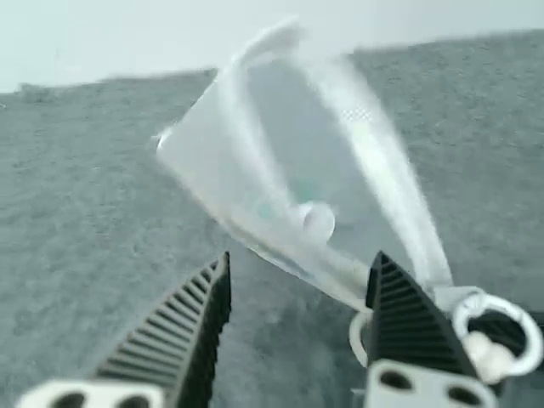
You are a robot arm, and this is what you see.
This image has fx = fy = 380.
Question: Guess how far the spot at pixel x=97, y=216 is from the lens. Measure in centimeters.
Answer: about 32.8 cm

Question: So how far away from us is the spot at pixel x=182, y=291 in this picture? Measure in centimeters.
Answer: about 10.6 cm

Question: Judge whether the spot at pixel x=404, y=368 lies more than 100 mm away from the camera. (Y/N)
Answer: N

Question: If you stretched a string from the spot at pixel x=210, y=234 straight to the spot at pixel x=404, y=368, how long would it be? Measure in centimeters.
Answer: about 25.2 cm

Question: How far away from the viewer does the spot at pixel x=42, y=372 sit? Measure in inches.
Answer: about 10.3 in

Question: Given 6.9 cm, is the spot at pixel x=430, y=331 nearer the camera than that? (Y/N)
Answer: N

